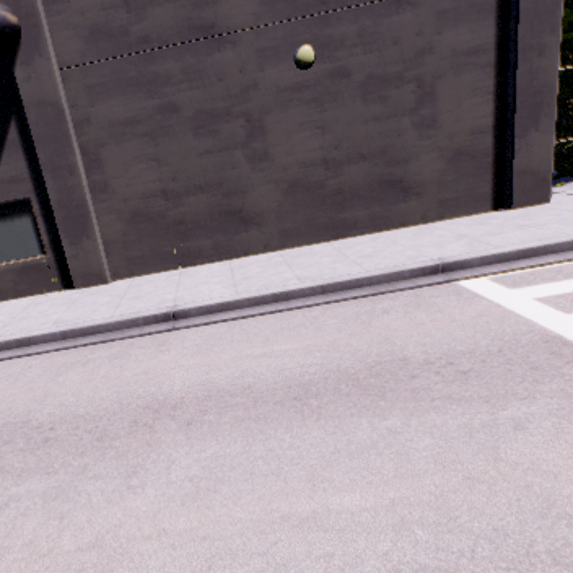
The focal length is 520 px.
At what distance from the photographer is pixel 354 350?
7396mm

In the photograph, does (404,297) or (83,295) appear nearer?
(404,297)

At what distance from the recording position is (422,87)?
13.4 meters

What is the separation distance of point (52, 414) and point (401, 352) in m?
4.73

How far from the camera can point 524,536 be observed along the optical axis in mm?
3737

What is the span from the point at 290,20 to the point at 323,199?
12.8 ft

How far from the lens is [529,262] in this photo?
10181 millimetres

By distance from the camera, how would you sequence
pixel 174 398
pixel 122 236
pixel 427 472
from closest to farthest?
pixel 427 472
pixel 174 398
pixel 122 236

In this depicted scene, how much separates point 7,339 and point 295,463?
7.07 meters

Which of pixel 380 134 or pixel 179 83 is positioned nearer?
pixel 179 83

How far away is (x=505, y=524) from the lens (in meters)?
3.86

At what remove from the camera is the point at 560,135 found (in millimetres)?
18618

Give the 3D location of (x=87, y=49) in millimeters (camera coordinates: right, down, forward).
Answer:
(-4541, -5231, 12049)

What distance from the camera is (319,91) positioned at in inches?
515

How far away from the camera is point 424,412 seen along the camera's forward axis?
219 inches

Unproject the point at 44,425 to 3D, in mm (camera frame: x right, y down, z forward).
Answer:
(-3126, 1793, 6165)

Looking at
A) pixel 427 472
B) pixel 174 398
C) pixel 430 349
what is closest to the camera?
pixel 427 472

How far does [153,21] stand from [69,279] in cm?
621

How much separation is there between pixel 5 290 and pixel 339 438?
11086 millimetres

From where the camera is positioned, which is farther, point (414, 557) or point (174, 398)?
point (174, 398)

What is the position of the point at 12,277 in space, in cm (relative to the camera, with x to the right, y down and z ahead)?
(-715, -24, 1281)

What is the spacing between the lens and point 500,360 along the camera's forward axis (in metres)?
6.57

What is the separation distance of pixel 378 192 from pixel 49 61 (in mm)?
8202
